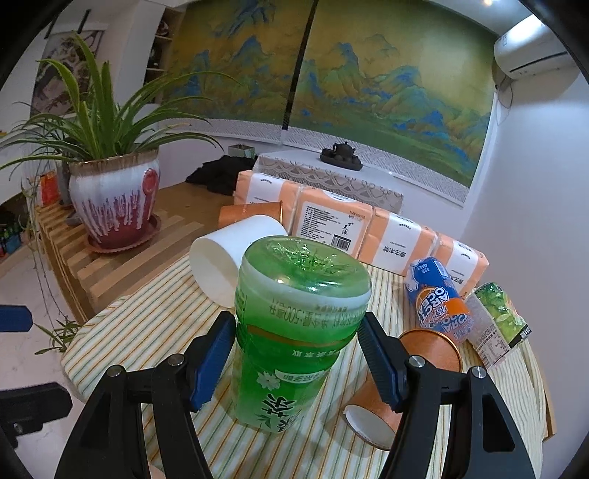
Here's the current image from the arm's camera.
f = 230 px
| Euclidean distance the surface at (482,199) to the striped tablecloth located at (155,324) (millimeters) | 1893 |
| the blue-orange bottle located at (438,306) vs the striped tablecloth located at (155,324) farther | blue-orange bottle |
| depth to the green translucent cup located at (294,332) (millimeters) | 86 |
